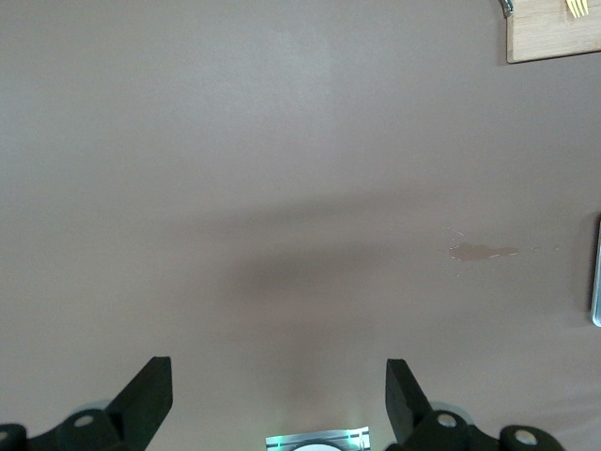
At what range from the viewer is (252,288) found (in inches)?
23.52

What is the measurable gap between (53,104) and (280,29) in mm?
340

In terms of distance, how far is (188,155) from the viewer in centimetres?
54.0

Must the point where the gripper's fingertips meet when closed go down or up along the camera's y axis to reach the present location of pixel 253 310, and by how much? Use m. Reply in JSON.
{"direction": "down", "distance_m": 0.073}

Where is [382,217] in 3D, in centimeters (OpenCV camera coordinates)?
(12.4, -1.9, 57.0)

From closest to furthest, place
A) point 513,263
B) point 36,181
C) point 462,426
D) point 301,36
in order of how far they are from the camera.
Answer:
point 462,426
point 301,36
point 36,181
point 513,263

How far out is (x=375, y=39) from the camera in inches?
19.80

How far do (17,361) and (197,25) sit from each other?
2.060ft

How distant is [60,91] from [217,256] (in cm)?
32.3

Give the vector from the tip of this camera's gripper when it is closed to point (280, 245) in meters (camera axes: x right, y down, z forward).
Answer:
(-0.026, -0.037, 0.415)

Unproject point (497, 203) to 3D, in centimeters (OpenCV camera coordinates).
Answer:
(30.4, -4.1, 56.8)

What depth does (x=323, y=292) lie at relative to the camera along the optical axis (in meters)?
0.601

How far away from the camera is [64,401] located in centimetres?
64.7

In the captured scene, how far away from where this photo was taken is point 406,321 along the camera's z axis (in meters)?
0.619

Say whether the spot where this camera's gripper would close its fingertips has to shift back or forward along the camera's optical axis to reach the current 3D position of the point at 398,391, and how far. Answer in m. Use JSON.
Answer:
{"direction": "back", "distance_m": 0.035}

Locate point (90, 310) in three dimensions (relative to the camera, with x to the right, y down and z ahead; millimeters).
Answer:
(-354, 135, 601)

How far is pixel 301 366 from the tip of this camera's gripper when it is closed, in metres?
0.506

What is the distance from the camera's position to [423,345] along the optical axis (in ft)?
2.071

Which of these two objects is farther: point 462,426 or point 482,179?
point 482,179

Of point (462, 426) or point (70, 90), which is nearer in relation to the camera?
point (462, 426)

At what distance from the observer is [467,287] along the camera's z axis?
604 mm

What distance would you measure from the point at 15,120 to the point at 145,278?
293 mm

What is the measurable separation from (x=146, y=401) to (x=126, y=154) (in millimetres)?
491

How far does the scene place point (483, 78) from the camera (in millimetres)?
519

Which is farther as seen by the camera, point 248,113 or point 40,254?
point 40,254

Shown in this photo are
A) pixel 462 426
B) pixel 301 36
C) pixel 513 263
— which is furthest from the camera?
pixel 513 263

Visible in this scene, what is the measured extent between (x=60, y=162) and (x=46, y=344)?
0.317 meters
